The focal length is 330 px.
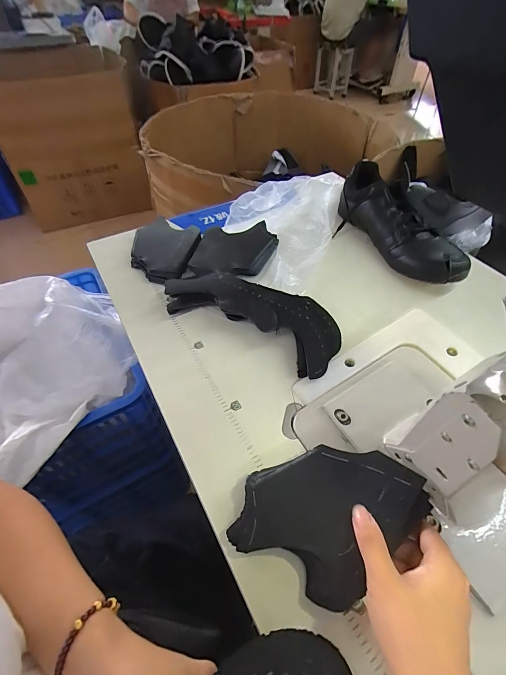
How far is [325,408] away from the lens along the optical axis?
13.76 inches

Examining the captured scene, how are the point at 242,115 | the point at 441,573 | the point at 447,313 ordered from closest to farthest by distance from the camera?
the point at 441,573
the point at 447,313
the point at 242,115

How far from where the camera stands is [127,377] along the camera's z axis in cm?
62.8

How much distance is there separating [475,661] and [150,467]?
65.1cm

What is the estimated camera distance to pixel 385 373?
367 millimetres

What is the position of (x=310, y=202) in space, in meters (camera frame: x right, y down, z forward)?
(0.107, -0.253, 0.615)

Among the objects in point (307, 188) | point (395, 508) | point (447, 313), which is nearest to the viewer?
point (395, 508)

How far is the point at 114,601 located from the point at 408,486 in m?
0.242

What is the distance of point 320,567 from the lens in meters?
0.252

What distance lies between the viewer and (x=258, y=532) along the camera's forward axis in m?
0.271

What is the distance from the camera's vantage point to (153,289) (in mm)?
486

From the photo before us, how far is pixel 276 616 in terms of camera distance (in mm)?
252

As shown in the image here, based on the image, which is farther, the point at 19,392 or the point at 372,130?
the point at 372,130

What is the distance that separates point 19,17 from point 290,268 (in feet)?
6.768

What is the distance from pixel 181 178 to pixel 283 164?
28.33 inches

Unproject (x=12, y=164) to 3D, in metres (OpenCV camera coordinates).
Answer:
(-1.178, -0.848, 1.603)

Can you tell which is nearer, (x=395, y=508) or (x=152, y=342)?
(x=395, y=508)

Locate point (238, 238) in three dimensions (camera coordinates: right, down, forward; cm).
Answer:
(-2.3, -16.0, 52.6)

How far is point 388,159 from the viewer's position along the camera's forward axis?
0.860 meters

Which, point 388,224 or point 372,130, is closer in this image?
point 388,224

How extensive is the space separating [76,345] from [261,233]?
0.388 metres

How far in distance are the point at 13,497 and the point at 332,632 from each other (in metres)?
0.288

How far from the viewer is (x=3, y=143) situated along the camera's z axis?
153.6 cm
